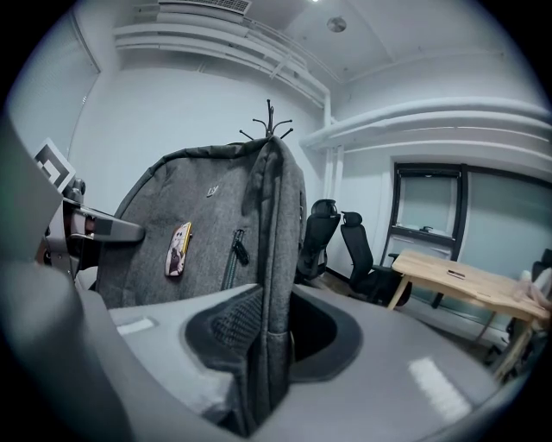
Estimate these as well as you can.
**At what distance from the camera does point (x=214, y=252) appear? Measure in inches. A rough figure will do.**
5 inches

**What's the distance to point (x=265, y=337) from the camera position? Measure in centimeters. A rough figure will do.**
8 centimeters

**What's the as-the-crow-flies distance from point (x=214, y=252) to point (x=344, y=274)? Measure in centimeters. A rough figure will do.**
216 centimeters

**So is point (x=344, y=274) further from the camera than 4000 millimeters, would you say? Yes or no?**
No

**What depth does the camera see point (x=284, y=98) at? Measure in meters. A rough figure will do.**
1.57 meters

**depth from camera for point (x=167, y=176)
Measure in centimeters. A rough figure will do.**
18 centimeters

